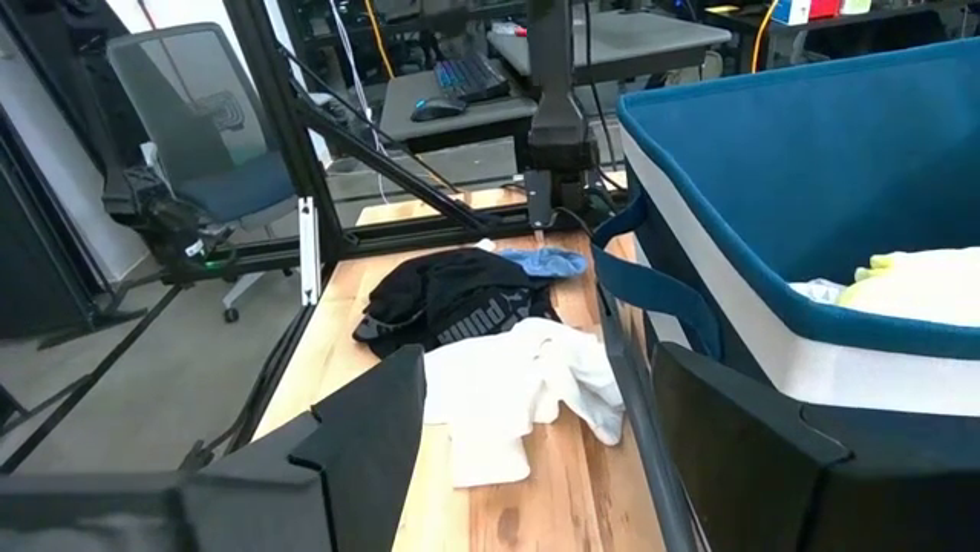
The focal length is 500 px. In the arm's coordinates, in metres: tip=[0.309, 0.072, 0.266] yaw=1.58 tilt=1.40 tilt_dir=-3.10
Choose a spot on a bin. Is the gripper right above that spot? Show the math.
Bin: pixel (797, 169)
Spot straight below the gripper: below the image
Offset right in the image ~ 0.213 m
Offset up in the image ~ 0.299 m
Image right, in the arm's axes = (cos(yaw), sin(yaw)) = (cos(1.58), sin(1.58)) = (-0.009, 1.000)
Image up, in the arm's axes = (-sin(yaw), cos(yaw)) = (-1.000, -0.009)
Move = offset right * image right + offset up * image up = 0.213 * (-0.009, 1.000) + 0.299 * (-1.000, -0.009) = (-0.301, 0.210) m
Target = tip + move = (0.309, 0.072) + (-0.301, 0.210) = (0.008, 0.282) m
Distance to move = sqrt((-0.301)**2 + 0.210**2) = 0.367 m
Lined up (within 0.02 m)? 0.367 >= 0.02, so no
